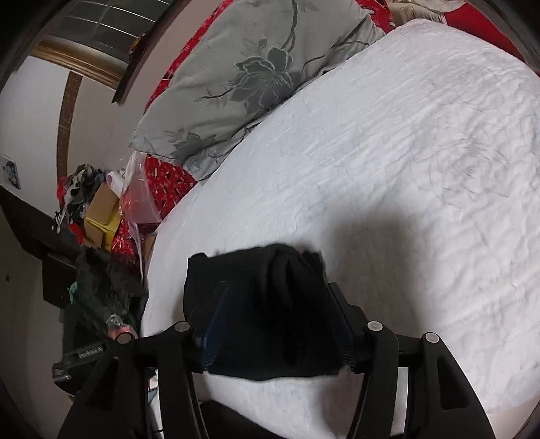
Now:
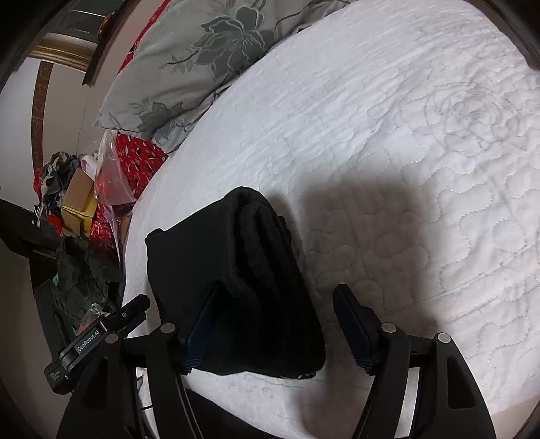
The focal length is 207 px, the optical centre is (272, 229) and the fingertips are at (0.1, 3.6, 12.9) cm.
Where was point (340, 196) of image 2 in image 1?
[361, 239]
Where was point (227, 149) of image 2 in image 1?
[265, 189]
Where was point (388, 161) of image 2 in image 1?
[398, 213]
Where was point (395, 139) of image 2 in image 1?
[404, 195]
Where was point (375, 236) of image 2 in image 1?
[387, 270]
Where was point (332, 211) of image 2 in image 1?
[355, 250]
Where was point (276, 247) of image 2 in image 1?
[305, 278]
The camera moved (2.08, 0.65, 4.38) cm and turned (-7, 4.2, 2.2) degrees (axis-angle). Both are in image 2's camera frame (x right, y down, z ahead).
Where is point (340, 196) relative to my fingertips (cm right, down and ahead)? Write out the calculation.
Same point in image 1: (361, 239)
Lens distortion: too large to triangulate
Depth ≈ 13.1 cm
Right of the camera ≈ 4.5 cm
Down from the camera ≈ -2.2 cm
Offset = (right, down, depth) − fingertips = (4.5, -2.2, 13.1) − (0.1, 3.6, 12.9) = (4.4, -5.8, 0.2) cm
Would the fingertips close on that exact spot? no
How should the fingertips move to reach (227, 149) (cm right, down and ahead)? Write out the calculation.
Same point in image 1: (265, 189)
Lens distortion: too large to triangulate
Depth ≈ 24.2 cm
Right of the camera ≈ -5.6 cm
Down from the camera ≈ -10.0 cm
Offset = (right, down, depth) − fingertips = (-5.6, -10.0, 24.2) − (0.1, 3.6, 12.9) = (-5.7, -13.6, 11.3) cm
Would the fingertips close on that exact spot? no
